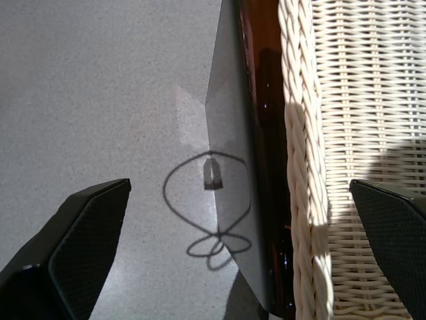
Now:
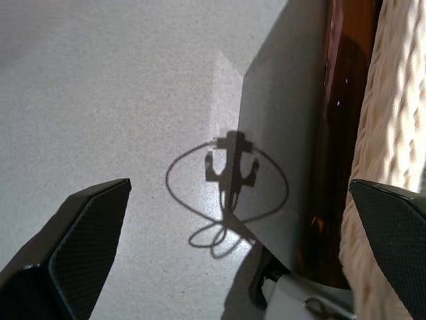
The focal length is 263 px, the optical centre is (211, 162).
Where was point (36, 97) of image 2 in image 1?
[10, 168]
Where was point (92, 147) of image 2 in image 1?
hidden
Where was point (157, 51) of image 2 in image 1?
[118, 99]
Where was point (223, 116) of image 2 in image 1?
[194, 147]
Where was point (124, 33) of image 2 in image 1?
[83, 89]
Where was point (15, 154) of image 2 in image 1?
out of view
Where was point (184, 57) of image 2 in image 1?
[144, 98]
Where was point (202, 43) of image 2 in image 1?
[159, 82]
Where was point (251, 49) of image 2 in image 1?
[207, 77]
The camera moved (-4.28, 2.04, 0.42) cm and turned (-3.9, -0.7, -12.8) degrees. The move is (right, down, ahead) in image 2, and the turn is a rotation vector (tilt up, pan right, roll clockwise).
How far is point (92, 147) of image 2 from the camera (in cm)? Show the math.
Match in image 1: hidden, so can't triangulate
Depth by eye ≈ 58.0 cm
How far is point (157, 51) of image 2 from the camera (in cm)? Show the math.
Match in image 1: (118, 99)
Lens distortion: small
Corrected for the turn = (118, 99) rotated by (3.9, 0.7, 12.8) degrees = (138, 61)
Shift in x = 138 − 157 = -19 px
Pixels from centre = 138 − 211 = -73 px
Depth = (focal length × move right − pixels from centre × move ahead) ÷ shift = (263 × (-4.28) − (-73) × 0.42) ÷ (-19) = (-1125.64 − (-30.66)) ÷ (-19) = -1094.98 ÷ (-19) = 57.6 cm
